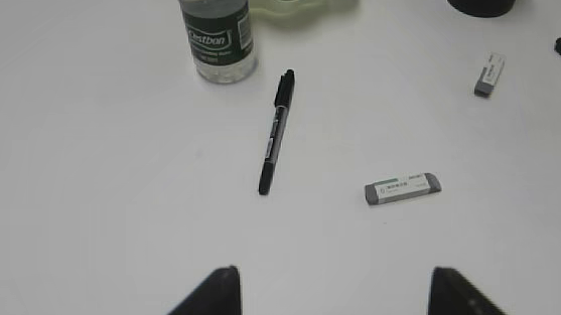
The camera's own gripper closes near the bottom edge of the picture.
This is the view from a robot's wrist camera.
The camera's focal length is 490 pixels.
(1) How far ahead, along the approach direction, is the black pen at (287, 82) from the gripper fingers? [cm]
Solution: 36.9
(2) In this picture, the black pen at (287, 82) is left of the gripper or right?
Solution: left
